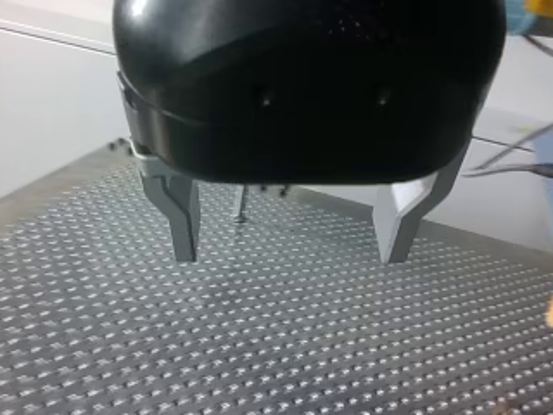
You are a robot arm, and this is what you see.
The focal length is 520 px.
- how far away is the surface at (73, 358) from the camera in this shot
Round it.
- approximately 39 centimetres
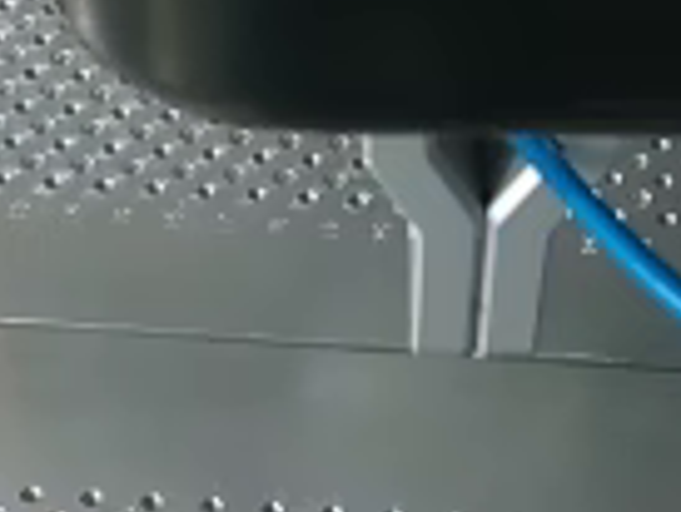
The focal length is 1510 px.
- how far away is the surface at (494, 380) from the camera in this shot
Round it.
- approximately 53 centimetres
